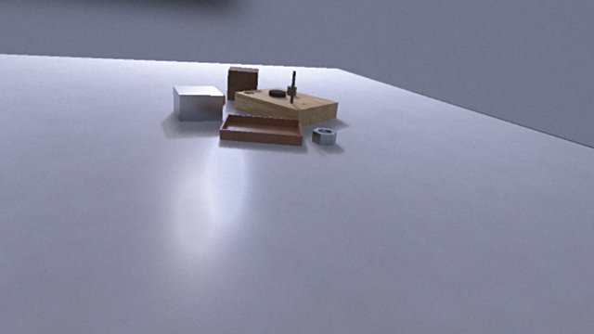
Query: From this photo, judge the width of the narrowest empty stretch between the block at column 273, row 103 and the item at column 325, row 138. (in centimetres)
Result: 6
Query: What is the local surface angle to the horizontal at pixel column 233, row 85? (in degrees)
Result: 90
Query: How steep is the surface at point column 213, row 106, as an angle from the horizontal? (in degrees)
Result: 90
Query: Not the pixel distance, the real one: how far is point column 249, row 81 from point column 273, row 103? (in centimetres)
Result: 14
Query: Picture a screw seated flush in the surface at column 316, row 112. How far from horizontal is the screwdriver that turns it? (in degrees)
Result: 1
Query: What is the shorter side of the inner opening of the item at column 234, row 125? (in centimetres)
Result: 8
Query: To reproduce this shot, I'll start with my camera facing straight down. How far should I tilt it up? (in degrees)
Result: 68
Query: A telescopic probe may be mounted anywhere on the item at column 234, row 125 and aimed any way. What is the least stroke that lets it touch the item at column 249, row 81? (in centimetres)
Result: 17
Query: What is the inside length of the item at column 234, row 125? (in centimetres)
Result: 11
